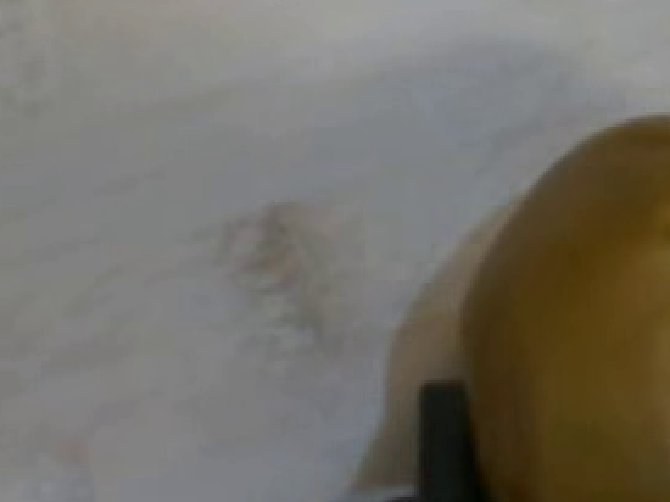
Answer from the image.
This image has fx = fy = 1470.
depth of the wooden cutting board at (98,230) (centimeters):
22.2
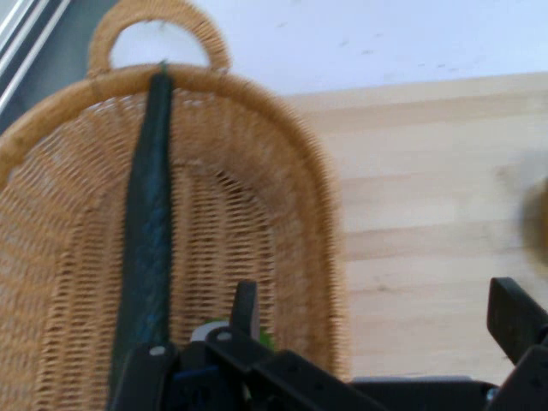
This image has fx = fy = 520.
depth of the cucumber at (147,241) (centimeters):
35.3
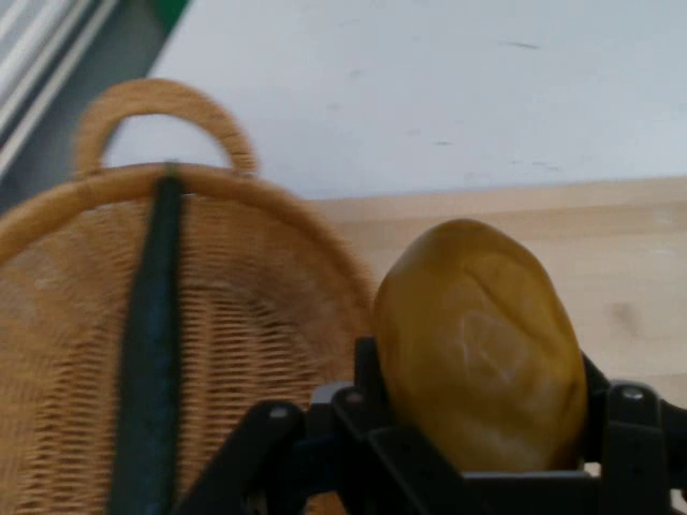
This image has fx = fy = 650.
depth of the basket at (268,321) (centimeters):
40.1
